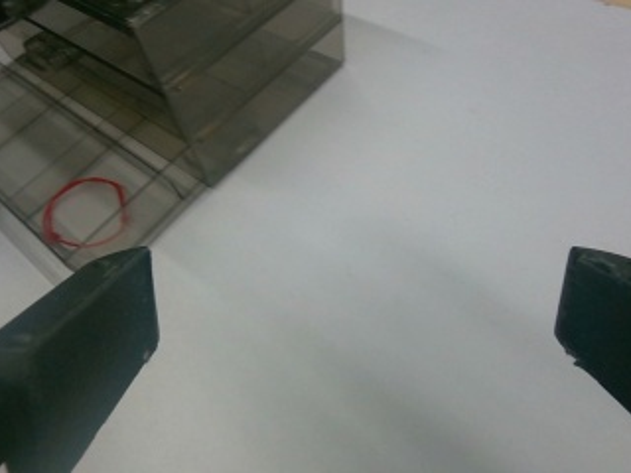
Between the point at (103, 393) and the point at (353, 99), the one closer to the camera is the point at (103, 393).
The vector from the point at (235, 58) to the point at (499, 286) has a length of 17.1 centimetres.
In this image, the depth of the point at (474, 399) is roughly 17.7 centimetres.
